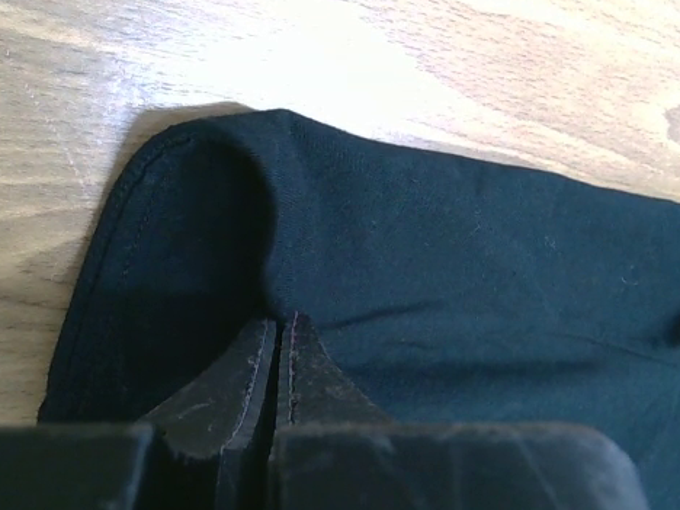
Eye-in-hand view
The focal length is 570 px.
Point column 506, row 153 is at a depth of 7.7 inches.
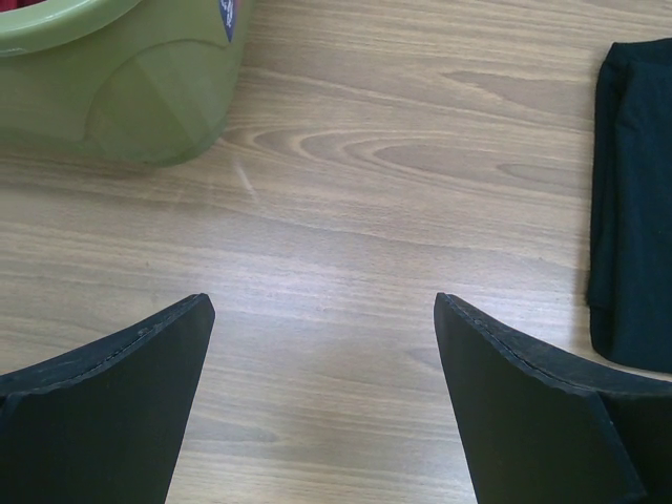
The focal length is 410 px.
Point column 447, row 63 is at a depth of 13.0 inches.
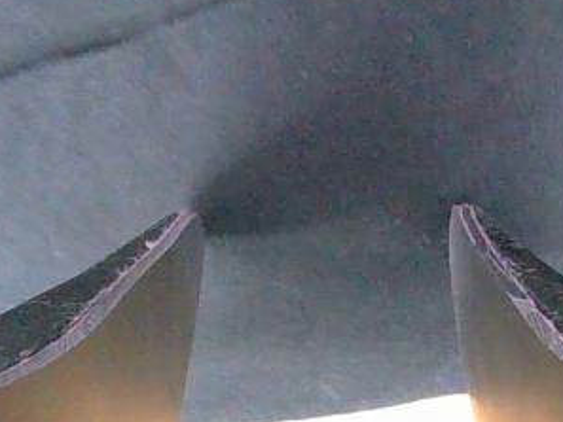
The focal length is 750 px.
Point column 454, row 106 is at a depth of 5.5 inches.
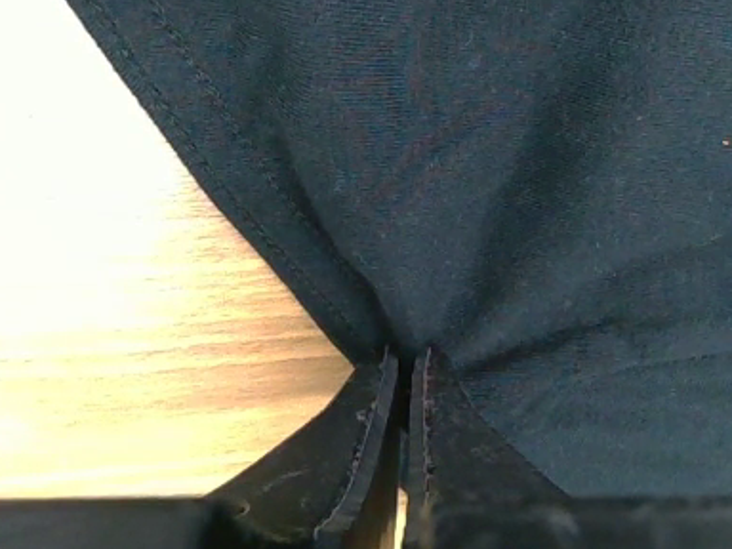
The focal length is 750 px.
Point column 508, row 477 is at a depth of 3.2 inches.
